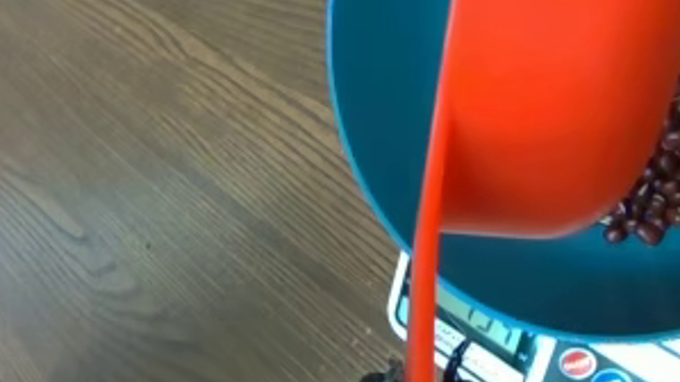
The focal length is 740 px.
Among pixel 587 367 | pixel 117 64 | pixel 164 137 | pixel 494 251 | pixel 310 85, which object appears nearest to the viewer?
pixel 494 251

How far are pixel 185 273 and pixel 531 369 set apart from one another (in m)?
0.239

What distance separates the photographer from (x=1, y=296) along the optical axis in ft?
2.022

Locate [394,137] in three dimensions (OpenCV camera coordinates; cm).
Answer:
(1.8, -1.7, 23.5)

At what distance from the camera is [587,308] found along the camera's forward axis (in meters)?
0.189

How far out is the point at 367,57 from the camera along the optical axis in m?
0.236

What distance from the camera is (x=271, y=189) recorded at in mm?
401

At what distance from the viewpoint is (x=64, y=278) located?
0.549 metres

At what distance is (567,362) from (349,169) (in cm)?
14.5

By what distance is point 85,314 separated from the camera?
0.530 meters

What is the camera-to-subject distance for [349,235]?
14.35 inches

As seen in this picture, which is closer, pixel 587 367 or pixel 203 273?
pixel 587 367

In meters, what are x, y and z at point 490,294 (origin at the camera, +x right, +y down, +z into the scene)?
(0.041, 0.028, 0.200)

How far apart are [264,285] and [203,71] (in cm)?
13.0

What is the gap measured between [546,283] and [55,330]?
17.40 inches

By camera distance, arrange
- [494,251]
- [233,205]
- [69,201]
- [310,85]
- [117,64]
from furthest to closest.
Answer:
1. [69,201]
2. [117,64]
3. [233,205]
4. [310,85]
5. [494,251]

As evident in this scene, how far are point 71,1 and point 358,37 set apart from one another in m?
0.371

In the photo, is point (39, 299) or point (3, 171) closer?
point (39, 299)

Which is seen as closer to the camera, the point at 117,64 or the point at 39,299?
the point at 117,64

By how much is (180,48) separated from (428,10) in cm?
24.2

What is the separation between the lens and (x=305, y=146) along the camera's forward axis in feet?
1.258

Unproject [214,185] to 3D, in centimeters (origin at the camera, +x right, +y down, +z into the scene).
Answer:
(-6.9, -0.4, 43.5)

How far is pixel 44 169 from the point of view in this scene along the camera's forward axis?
0.567m
